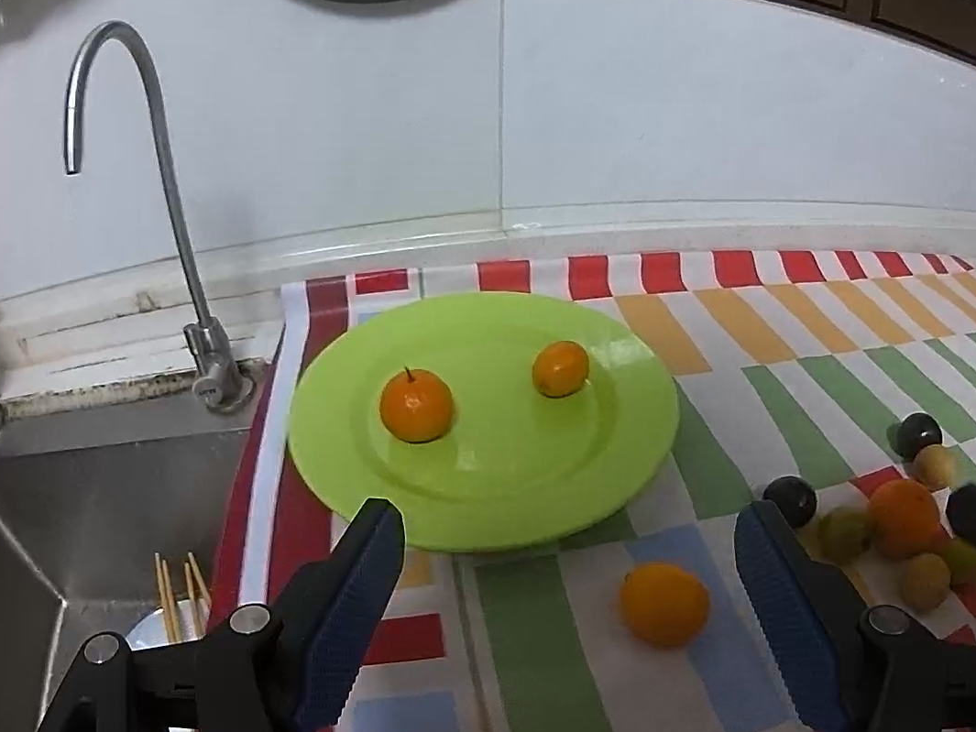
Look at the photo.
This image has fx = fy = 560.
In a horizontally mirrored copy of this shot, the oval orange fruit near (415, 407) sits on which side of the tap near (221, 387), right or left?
Left.
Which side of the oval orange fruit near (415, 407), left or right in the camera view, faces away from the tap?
Right.
